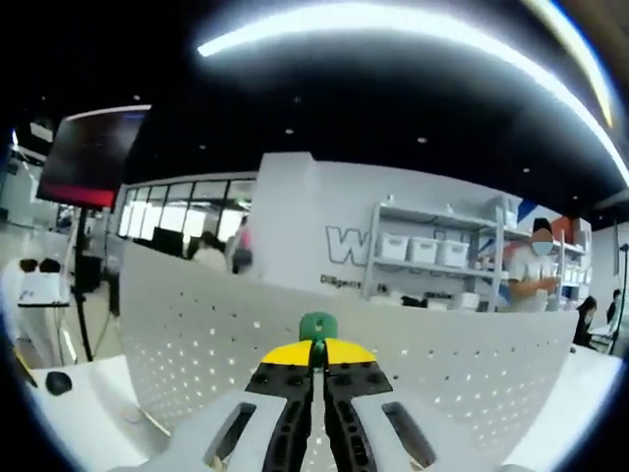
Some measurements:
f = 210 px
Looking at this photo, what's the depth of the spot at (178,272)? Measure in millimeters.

197

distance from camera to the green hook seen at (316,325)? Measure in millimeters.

125

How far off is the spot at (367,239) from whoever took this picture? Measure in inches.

103.7

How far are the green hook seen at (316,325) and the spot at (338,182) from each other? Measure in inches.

112.2

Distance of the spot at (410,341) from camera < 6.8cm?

Nope

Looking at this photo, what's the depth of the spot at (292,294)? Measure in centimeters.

16.9

